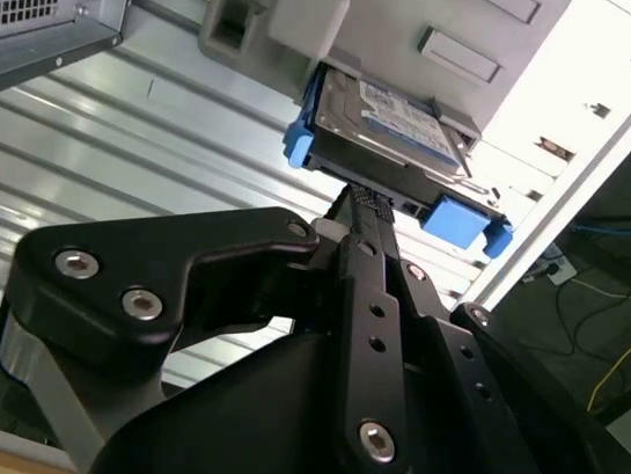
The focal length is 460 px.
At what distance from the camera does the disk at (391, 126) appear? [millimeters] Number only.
247
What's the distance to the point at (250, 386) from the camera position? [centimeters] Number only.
7.2
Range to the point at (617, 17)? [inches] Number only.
12.0
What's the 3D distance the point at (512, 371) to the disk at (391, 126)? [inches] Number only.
6.8
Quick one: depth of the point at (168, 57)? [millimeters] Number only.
343
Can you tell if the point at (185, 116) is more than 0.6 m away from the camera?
no
